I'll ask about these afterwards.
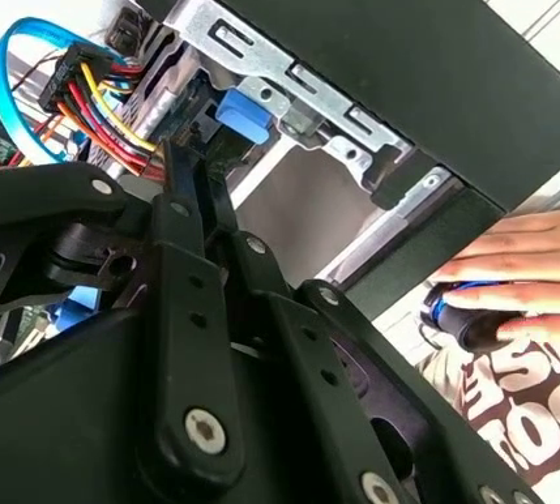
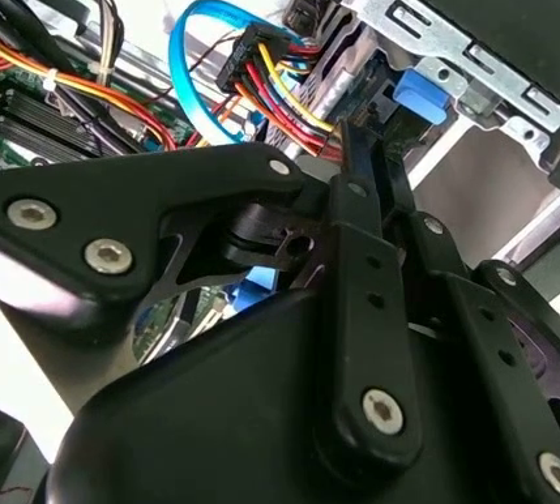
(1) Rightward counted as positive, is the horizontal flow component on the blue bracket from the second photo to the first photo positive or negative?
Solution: Negative.
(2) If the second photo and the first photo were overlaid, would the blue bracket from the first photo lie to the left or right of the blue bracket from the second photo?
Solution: Left.
